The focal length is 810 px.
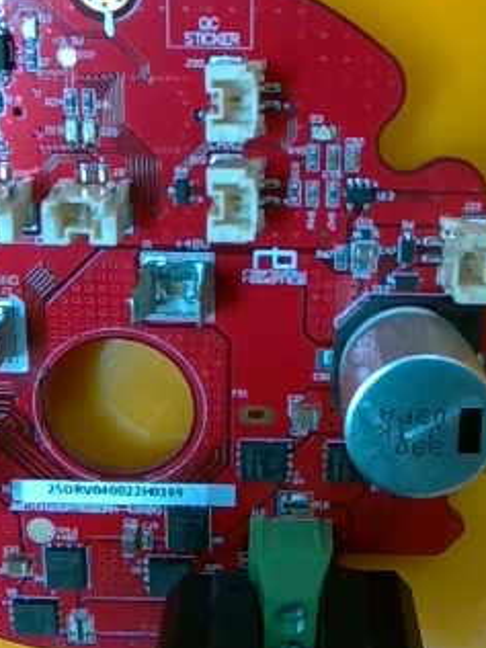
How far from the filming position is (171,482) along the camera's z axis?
105 millimetres

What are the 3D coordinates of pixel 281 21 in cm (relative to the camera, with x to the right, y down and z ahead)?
(0.4, -3.3, 8.5)

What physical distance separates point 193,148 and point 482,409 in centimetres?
4.2

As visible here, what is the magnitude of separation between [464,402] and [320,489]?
0.026 meters

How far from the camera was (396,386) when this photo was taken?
0.084 meters

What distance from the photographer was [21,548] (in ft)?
0.358

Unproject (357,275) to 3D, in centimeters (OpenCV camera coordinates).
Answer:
(1.4, -0.6, 9.4)

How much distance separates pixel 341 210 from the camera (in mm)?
92

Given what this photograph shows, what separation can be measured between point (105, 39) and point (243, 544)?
64 mm

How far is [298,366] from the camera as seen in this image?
9.8cm

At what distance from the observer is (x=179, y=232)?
9.4 centimetres

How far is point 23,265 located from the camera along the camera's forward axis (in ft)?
0.315

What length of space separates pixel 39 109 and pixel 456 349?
53 mm

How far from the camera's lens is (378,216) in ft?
0.302

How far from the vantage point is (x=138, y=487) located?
105 millimetres

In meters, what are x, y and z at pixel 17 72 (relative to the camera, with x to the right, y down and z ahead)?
(-0.025, -0.028, 0.088)
